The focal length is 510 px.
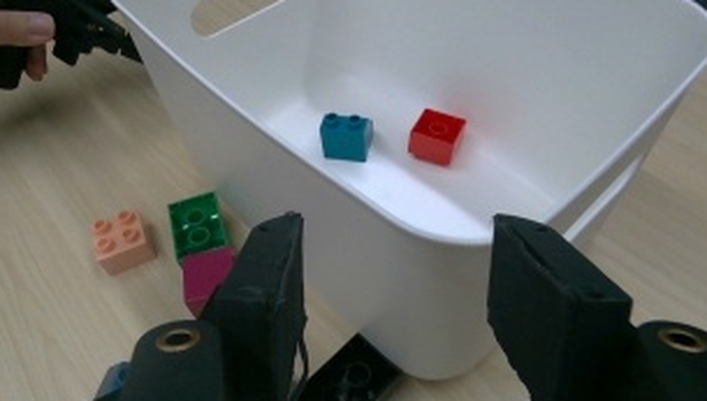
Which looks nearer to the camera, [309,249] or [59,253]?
[309,249]

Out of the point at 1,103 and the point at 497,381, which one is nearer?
the point at 497,381

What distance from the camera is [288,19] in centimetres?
36.7

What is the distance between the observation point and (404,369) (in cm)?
25.5

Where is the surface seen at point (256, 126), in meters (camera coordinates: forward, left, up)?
(0.188, 0.036, 0.027)

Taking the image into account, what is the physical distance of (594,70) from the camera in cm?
27.1

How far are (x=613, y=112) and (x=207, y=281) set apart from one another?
239 mm

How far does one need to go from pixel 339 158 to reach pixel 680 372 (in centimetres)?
31.7

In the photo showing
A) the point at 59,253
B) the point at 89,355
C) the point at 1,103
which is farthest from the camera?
the point at 1,103

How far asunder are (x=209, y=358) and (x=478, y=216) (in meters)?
0.286

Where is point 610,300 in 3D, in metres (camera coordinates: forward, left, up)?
(0.069, -0.036, -0.014)

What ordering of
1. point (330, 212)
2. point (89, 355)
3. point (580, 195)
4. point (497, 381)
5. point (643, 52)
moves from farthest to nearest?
point (89, 355)
point (497, 381)
point (643, 52)
point (330, 212)
point (580, 195)

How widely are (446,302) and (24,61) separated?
37.6cm

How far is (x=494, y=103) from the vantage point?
0.339 meters

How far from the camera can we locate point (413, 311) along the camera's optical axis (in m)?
0.196

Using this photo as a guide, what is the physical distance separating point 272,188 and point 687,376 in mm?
188

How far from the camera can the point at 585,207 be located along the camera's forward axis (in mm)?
184

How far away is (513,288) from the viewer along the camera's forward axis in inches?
3.47

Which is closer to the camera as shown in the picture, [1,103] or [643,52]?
[643,52]

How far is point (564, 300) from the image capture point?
7.1 cm

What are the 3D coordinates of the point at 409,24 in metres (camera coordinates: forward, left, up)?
(0.360, -0.039, 0.124)

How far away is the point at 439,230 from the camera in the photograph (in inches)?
12.87

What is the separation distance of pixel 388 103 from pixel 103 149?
229 millimetres
